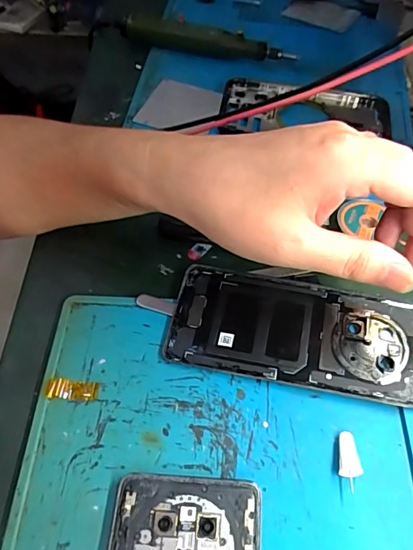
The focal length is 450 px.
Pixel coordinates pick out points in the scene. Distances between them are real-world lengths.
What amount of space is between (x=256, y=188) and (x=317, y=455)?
14.8 centimetres

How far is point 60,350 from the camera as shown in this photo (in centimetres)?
27.5

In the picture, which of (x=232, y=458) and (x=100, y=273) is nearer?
(x=232, y=458)

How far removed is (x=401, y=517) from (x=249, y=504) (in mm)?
80

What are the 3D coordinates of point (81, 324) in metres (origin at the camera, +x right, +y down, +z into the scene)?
(-0.079, 0.032, 0.286)

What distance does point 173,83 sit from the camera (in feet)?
1.413

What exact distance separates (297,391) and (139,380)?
94mm

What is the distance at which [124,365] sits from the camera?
271 millimetres

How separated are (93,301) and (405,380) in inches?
7.86

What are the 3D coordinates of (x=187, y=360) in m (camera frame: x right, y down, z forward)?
(-0.012, 0.052, 0.269)

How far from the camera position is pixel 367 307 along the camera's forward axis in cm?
28.4

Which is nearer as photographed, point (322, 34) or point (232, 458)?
point (232, 458)

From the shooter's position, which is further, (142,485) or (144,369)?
(144,369)

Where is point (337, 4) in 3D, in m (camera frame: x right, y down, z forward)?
(0.147, -0.302, 0.510)

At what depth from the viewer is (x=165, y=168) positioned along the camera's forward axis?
0.722ft

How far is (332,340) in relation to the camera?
272mm

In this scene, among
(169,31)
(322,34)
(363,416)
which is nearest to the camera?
(363,416)

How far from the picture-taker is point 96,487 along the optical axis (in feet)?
0.756

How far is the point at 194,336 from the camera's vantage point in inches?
10.99

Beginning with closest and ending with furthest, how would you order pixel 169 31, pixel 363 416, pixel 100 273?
pixel 363 416 → pixel 100 273 → pixel 169 31

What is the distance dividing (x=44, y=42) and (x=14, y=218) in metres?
0.816

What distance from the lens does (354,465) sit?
227 millimetres

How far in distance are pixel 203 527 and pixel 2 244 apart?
1.138 metres
